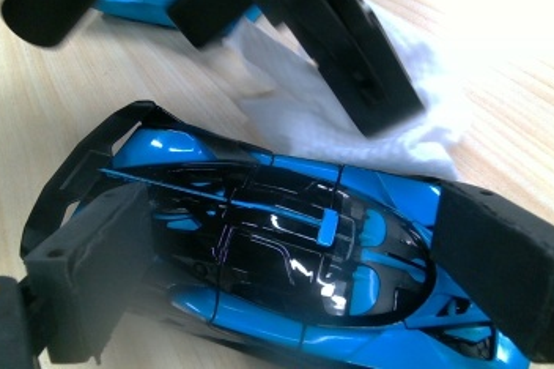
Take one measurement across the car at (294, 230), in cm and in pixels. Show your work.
Actual size ≈ 6.1 cm
Edges: (263, 345), (313, 161)
Size in pixels = sqrt((313 - 263)^2 + (345 - 161)^2) = 191 px
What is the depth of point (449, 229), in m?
0.081
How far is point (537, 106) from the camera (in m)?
0.162
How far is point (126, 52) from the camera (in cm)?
20.7
